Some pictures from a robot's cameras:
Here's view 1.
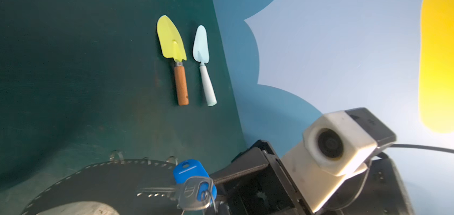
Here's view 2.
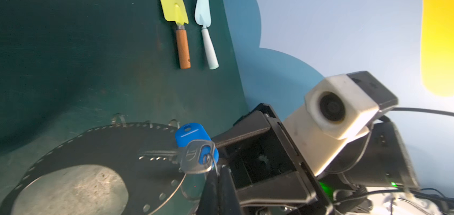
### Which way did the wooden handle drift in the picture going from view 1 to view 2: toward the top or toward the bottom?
toward the top

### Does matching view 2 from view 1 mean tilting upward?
no

